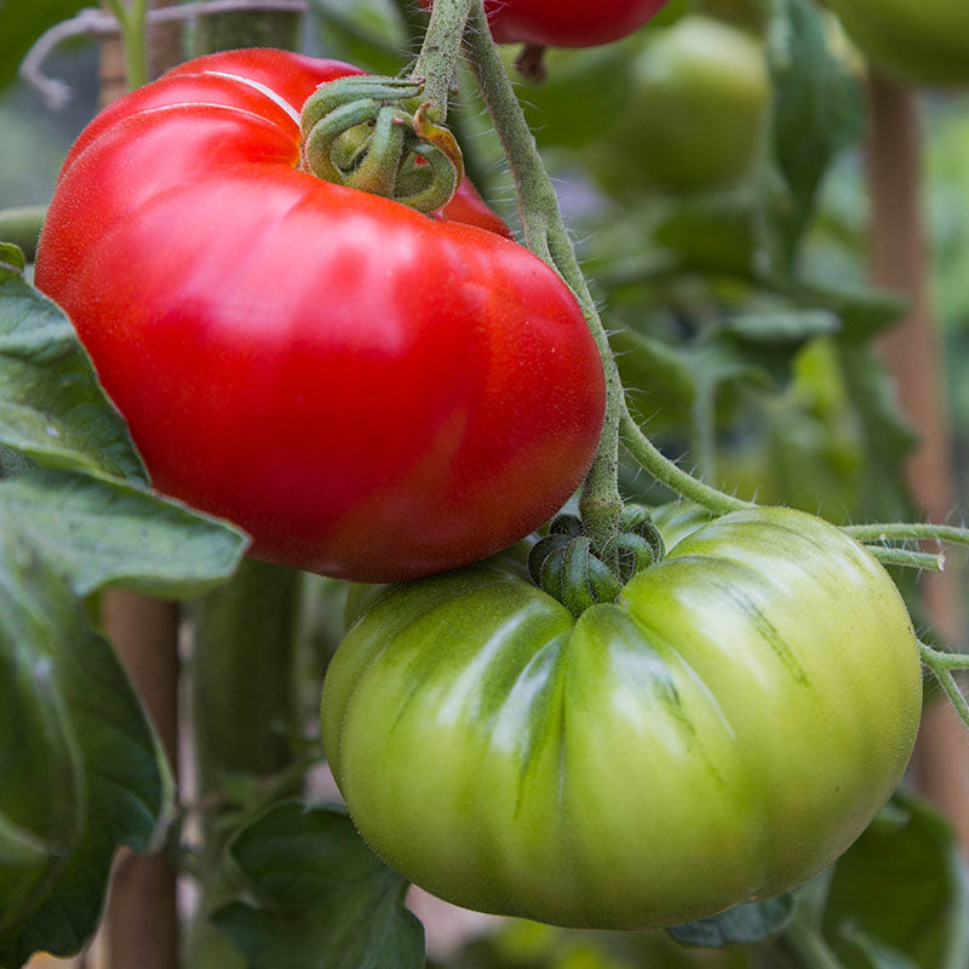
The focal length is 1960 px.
* **longest extent of the unripe green tomato at 628,726:** 0.10 m.
* **the ripe red tomato at 316,331 real-world length:** 0.10 m.
